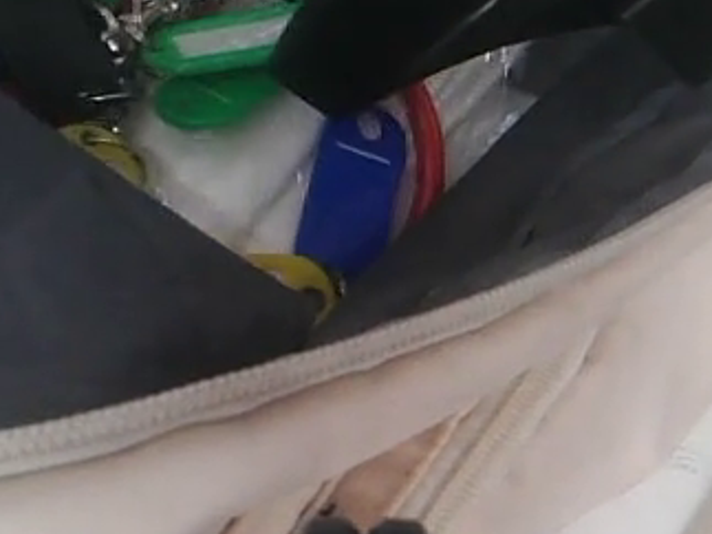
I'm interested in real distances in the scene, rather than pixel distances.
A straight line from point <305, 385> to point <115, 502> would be 26 mm long.
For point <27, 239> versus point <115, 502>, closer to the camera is point <115, 502>.
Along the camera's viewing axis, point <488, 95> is 289 mm out.
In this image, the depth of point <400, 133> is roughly 266 mm.
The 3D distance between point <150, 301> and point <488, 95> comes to 145 mm.
